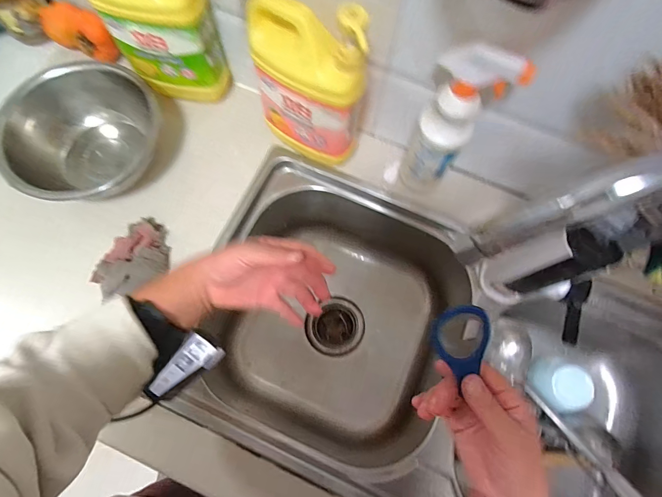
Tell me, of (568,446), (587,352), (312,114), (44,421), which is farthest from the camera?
(587,352)

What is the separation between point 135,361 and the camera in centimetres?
31.5

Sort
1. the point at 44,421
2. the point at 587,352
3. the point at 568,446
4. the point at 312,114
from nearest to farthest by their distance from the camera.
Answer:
the point at 44,421 → the point at 312,114 → the point at 568,446 → the point at 587,352

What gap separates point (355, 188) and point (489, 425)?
399 millimetres

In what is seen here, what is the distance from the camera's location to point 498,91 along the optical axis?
1.252 feet

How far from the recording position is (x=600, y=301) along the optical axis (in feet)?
1.909

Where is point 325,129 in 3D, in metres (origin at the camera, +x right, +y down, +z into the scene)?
(-0.007, -0.160, 0.485)

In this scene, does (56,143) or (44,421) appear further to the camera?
(56,143)

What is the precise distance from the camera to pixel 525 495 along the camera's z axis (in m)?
0.275

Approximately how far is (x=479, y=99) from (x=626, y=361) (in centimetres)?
48.4

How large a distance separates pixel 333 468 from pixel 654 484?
458 millimetres

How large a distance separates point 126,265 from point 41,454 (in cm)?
26.0

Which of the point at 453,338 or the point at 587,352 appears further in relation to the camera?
the point at 587,352

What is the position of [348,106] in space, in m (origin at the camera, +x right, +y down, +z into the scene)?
(0.021, -0.172, 0.436)

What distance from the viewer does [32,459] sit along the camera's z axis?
0.246 metres

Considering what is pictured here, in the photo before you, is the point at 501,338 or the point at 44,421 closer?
the point at 44,421

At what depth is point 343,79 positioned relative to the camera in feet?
1.323

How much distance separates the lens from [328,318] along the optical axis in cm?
72.2

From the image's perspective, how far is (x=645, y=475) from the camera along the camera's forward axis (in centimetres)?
52.2

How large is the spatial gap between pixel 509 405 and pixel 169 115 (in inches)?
24.12

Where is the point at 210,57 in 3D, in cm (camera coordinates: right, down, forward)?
(-17.0, -26.9, 51.0)

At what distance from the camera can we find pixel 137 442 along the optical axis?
0.447 metres

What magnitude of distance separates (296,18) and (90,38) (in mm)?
422
